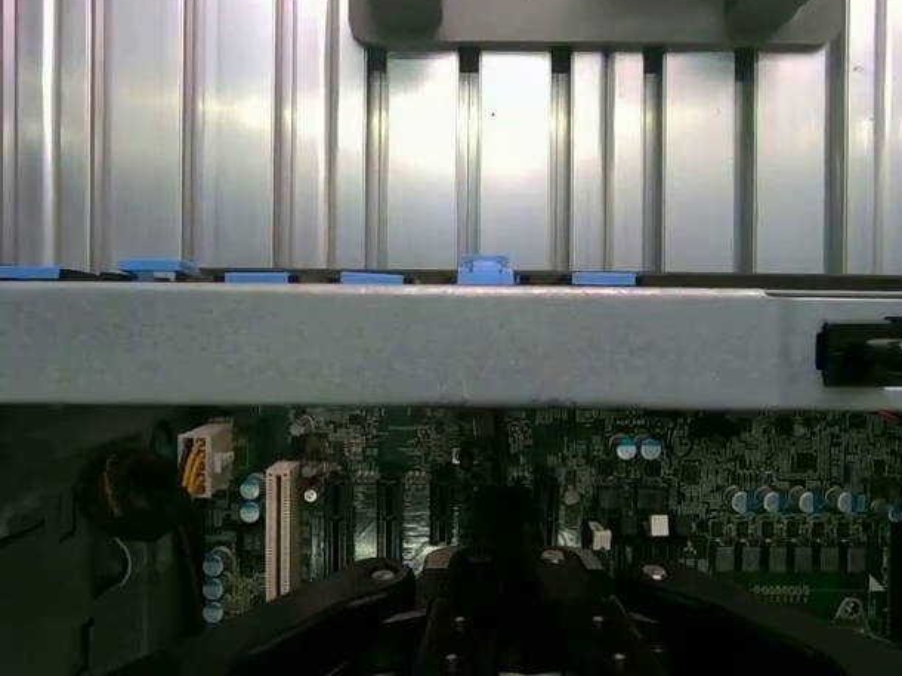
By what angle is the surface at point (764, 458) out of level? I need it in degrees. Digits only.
1
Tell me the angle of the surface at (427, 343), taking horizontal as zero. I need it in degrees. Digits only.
0
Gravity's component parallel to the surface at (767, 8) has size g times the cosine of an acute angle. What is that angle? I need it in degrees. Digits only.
2
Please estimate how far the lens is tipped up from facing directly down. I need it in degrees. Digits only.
2
